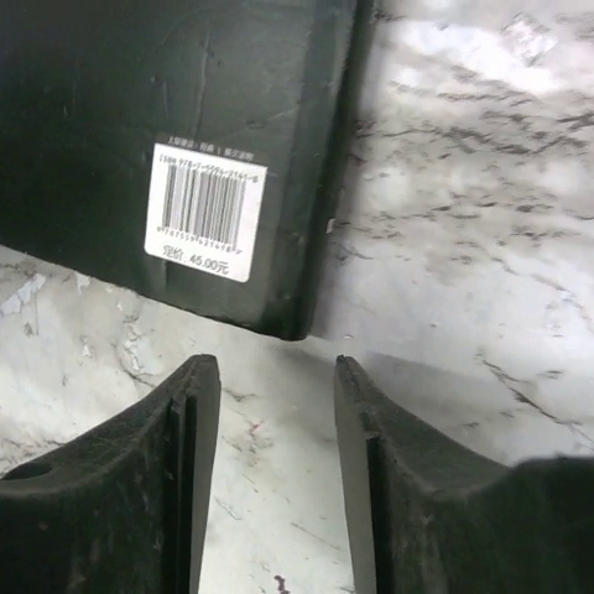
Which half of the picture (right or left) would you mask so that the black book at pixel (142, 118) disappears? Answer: Left.
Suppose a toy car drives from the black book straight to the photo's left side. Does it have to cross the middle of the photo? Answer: No.
